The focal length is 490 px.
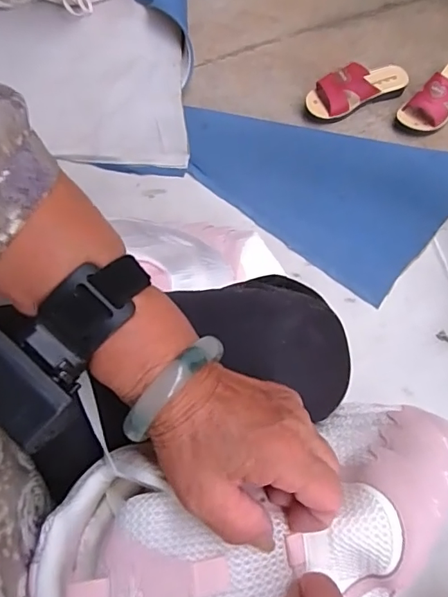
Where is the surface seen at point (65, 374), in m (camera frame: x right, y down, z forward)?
(-0.078, 0.035, 0.268)

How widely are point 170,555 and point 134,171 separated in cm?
73.2

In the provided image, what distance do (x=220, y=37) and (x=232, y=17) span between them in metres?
0.080

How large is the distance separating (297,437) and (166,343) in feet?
0.270

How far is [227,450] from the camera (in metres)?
0.250

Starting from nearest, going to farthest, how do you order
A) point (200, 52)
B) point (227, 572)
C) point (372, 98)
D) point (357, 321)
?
point (227, 572)
point (357, 321)
point (372, 98)
point (200, 52)

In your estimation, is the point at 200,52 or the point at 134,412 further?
the point at 200,52

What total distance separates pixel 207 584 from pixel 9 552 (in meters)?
0.105

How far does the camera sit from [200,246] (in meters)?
0.573

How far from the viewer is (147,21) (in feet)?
3.125

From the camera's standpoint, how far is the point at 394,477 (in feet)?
0.975

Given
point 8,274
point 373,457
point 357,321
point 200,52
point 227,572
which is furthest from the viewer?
point 200,52

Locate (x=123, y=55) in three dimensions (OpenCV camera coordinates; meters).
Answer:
(-0.202, -0.500, 0.955)

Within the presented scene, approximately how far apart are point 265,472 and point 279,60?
92.0cm

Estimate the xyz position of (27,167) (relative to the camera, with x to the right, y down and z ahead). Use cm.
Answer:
(-9.6, -6.8, 24.9)

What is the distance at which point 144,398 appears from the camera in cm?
26.0

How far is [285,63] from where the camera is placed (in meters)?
0.948

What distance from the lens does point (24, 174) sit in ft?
0.810

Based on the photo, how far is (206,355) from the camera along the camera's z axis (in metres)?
0.268

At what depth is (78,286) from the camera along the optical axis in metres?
0.252

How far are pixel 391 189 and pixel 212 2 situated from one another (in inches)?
24.84

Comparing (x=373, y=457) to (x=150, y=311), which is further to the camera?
(x=373, y=457)

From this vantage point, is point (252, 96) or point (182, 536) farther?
point (252, 96)
